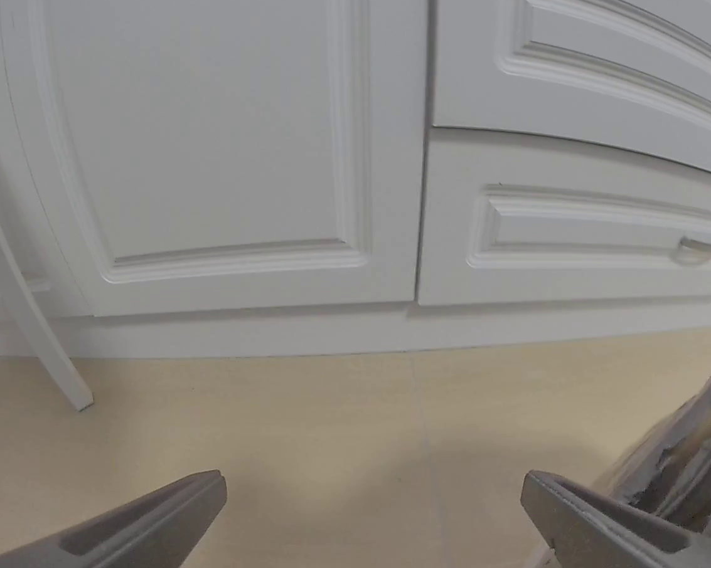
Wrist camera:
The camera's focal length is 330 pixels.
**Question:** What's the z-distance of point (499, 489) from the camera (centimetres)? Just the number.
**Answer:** 24.5

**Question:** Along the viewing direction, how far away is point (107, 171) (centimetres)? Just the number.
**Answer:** 26.5

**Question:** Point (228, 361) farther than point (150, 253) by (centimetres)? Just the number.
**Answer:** 8.5

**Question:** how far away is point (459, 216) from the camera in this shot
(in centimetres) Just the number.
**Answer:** 29.9

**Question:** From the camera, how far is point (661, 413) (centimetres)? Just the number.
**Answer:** 28.1

